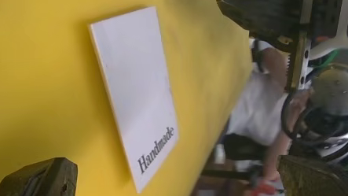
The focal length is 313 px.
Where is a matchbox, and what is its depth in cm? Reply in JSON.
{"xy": [136, 91], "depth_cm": 16.5}
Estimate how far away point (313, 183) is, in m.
0.08
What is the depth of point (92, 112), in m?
0.14
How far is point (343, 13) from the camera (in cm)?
21.5
